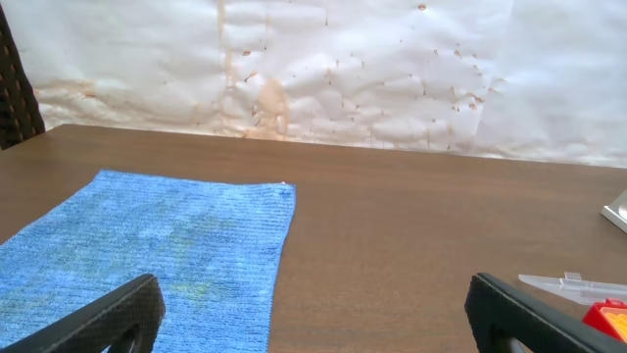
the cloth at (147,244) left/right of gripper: left
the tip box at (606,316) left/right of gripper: right
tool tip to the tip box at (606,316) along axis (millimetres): 140
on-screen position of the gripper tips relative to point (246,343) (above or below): above
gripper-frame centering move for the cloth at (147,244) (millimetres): 190 left, then 148 down
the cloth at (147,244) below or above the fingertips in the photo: above
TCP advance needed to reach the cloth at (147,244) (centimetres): 20
